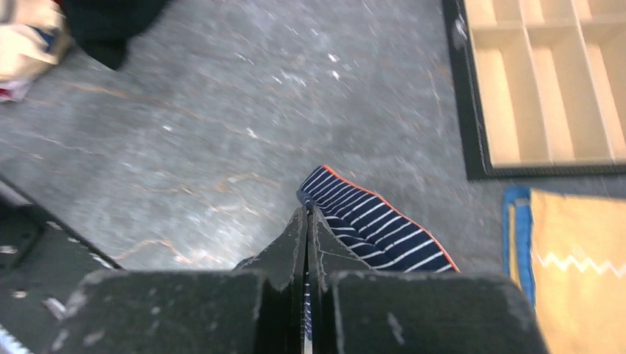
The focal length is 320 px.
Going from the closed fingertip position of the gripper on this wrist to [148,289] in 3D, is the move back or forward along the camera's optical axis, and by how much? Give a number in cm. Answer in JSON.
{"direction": "back", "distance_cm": 11.6}

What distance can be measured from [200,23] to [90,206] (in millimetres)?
274

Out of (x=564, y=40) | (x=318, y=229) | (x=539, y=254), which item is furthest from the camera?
(x=564, y=40)

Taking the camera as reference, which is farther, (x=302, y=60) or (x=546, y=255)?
(x=302, y=60)

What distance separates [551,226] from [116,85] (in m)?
0.541

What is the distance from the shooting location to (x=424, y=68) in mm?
398

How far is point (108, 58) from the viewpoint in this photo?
40.5 centimetres

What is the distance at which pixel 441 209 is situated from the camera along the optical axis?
35.5cm

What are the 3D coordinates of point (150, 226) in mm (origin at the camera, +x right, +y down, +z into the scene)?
(-186, 56, 369)

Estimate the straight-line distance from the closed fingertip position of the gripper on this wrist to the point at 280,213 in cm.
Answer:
21.8

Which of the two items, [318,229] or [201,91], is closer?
[318,229]

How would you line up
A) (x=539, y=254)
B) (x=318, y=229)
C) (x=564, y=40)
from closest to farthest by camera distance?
(x=318, y=229) → (x=539, y=254) → (x=564, y=40)

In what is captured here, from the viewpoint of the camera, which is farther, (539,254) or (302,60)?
(302,60)

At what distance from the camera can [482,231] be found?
1.138ft

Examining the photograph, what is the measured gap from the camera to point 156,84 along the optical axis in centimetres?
41.3

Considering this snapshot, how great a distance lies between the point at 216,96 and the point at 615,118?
0.473 meters

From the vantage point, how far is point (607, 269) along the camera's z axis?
314 mm

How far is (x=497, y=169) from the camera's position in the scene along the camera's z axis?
315mm

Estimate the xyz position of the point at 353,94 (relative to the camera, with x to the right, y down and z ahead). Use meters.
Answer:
(0.052, -0.103, 0.394)

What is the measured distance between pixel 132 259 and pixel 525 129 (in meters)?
0.464

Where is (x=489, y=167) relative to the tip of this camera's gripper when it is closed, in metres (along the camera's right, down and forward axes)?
(0.178, -0.028, 0.166)

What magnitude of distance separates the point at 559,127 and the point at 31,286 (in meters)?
0.626

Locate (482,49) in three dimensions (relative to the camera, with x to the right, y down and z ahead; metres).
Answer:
(0.210, -0.157, 0.388)

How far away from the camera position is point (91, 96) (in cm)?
41.5

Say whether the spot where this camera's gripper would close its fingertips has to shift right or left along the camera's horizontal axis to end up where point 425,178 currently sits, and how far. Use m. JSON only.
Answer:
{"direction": "right", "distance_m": 0.132}

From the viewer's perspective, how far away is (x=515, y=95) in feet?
1.202

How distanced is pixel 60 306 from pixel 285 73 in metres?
0.372
